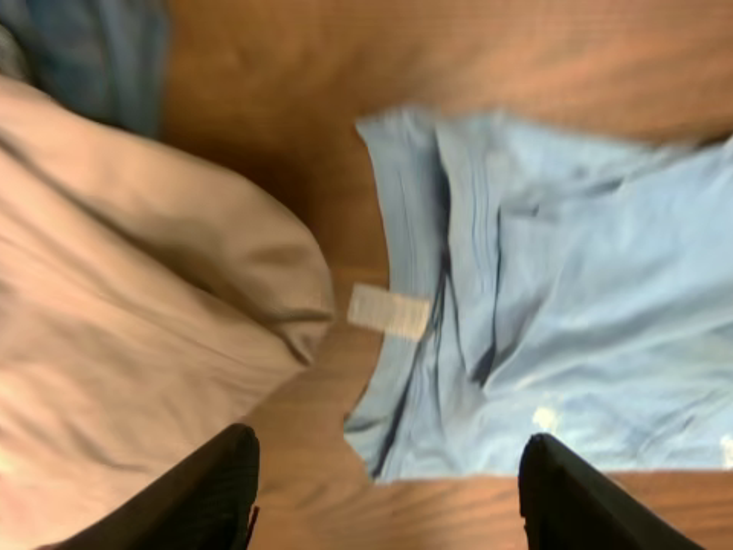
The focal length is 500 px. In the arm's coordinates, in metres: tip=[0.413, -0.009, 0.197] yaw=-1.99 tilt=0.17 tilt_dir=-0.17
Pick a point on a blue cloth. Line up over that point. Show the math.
Blue cloth: at (92, 40)
Where the gripper would land: (408, 233)
Offset right in the picture ~ -0.151 m
Offset up in the picture ~ 0.099 m
Picture right, in the arm's axes = (cos(yaw), sin(yaw)) = (cos(-1.99), sin(-1.99)) = (-0.407, -0.913)
Picture up, in the arm's axes = (-sin(yaw), cos(yaw)) = (0.913, -0.407)
Move = offset right * picture right + offset up * picture up = -0.151 * (-0.407, -0.913) + 0.099 * (0.913, -0.407) = (0.152, 0.098) m
Goal = tip + move = (0.413, -0.009) + (0.152, 0.098) = (0.565, 0.089) m
Distance to move = sqrt(0.152**2 + 0.098**2) = 0.181 m
Lined up before the move (within 0.02 m)? 0.181 >= 0.02, so no
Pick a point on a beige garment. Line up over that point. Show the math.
Beige garment: at (84, 365)
Where the gripper would land: (408, 233)
Offset right in the picture ~ -0.137 m
Offset up in the picture ~ -0.040 m
Picture right, in the arm's axes = (cos(yaw), sin(yaw)) = (cos(-1.99), sin(-1.99)) = (-0.407, -0.913)
Picture up, in the arm's axes = (-sin(yaw), cos(yaw)) = (0.913, -0.407)
Move = offset right * picture right + offset up * picture up = -0.137 * (-0.407, -0.913) + (-0.040) * (0.913, -0.407) = (0.019, 0.141) m
Goal = tip + move = (0.413, -0.009) + (0.019, 0.141) = (0.432, 0.132) m
Distance to move = sqrt(0.019**2 + 0.141**2) = 0.142 m
Lined up before the move (within 0.02 m)? 0.142 >= 0.02, so no
